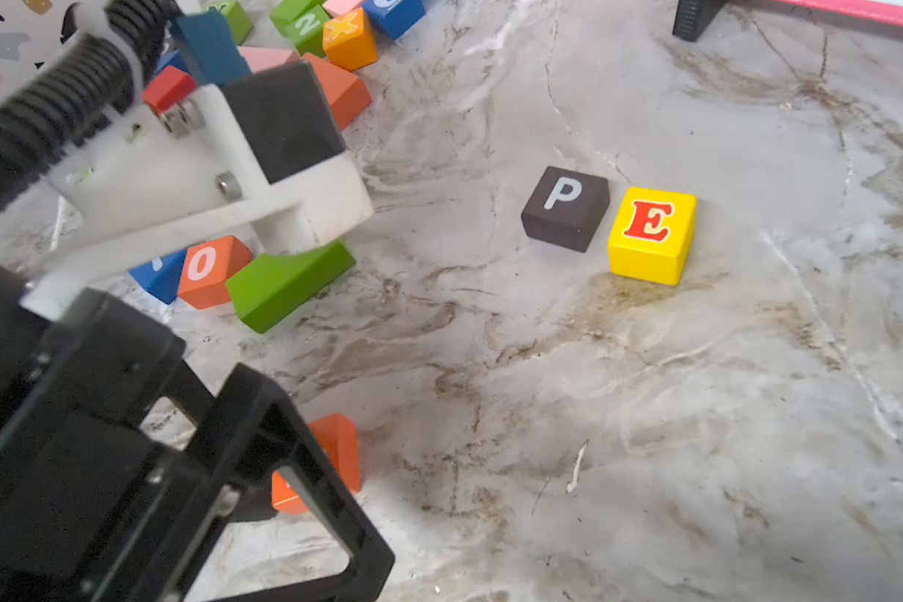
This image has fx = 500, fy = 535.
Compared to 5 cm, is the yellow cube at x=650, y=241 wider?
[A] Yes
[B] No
[B] No
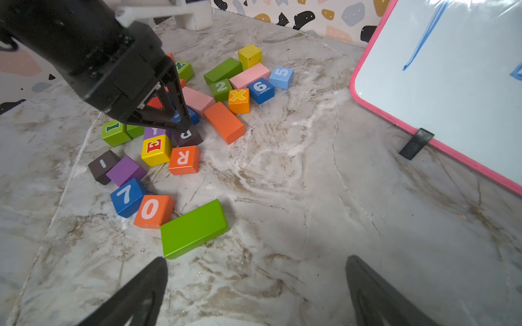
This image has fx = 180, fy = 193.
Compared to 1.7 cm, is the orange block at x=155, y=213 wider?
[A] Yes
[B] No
[A] Yes
